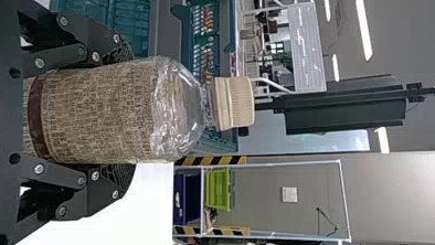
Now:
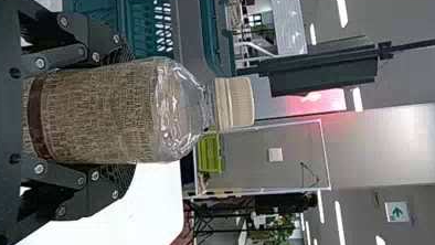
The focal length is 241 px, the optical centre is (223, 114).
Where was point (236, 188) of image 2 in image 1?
[245, 228]
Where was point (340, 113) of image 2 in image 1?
[364, 153]
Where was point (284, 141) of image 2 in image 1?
[299, 181]
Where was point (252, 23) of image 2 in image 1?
[274, 51]
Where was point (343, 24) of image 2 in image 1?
[368, 57]
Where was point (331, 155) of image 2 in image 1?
[352, 200]
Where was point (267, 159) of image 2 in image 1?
[280, 199]
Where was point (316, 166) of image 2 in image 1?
[334, 213]
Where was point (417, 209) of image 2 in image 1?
out of view
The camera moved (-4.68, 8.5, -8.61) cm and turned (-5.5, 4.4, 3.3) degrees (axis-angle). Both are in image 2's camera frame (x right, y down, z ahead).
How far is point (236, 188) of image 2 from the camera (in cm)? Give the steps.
Match in image 1: (245, 228)
Lens distortion: small
Without the rotation = (245, 228) rotated by (5.5, -4.4, -3.3) degrees = (232, 200)
Shift in y = 200 - 188 = 12 px
Pixels from centre = 200 - 114 = 86 px
Depth = (focal length * move down - pixels from centre * move ahead) / shift = (241 * 8.5 - 86 * (-8.61)) / 12 = (2048.5 - (-740.46)) / 12 = 2788.96 / 12 = 232.4 cm
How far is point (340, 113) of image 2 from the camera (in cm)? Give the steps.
Match in image 1: (364, 153)
Lens distortion: small
Without the rotation = (364, 153) rotated by (5.5, -4.4, -3.3) degrees = (340, 121)
Shift in y = 121 - 113 = 8 px, too small to triangulate
Depth ~ 222.7 cm
